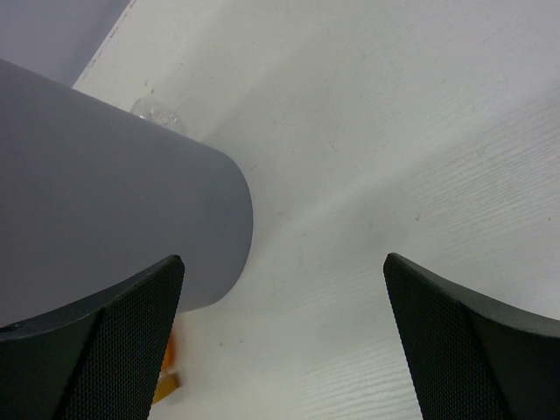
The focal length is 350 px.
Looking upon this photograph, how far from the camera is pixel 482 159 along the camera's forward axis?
0.774ft

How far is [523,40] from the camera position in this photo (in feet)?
0.75

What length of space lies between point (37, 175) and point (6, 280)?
59 mm

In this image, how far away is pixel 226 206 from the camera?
0.33 metres

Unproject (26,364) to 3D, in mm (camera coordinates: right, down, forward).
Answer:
(-46, 26, 60)

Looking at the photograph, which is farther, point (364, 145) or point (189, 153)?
point (189, 153)

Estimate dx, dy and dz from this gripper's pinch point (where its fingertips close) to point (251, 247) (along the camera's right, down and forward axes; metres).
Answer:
(-0.035, 0.015, 0.207)

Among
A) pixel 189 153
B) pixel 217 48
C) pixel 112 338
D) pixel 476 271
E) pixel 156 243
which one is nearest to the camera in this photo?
pixel 112 338

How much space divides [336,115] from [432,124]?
8.6 centimetres

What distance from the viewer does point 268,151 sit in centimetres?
35.6

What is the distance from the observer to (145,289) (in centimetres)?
11.0

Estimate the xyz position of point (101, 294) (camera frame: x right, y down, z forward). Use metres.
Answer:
(-0.053, 0.023, 0.098)

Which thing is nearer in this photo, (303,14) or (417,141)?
(417,141)

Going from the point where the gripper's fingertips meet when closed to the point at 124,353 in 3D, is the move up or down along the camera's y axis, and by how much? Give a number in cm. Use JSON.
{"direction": "down", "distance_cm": 2.1}

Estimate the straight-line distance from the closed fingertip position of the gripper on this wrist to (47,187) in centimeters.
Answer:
14.8

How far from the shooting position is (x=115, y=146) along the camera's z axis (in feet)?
0.79

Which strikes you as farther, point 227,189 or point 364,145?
point 227,189

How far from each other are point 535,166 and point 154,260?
270 millimetres

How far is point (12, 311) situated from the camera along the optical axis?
19.3 cm

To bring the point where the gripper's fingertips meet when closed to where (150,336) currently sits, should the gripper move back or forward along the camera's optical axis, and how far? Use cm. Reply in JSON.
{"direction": "back", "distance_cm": 3.7}

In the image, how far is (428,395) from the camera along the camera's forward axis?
0.344 ft

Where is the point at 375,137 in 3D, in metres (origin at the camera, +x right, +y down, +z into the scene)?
(0.074, -0.065, 0.286)

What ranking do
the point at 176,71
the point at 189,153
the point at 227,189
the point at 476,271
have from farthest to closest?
1. the point at 176,71
2. the point at 227,189
3. the point at 189,153
4. the point at 476,271

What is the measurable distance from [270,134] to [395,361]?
0.783 feet

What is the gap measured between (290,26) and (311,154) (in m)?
0.14

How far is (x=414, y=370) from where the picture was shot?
0.382 ft

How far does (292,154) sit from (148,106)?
0.26 meters
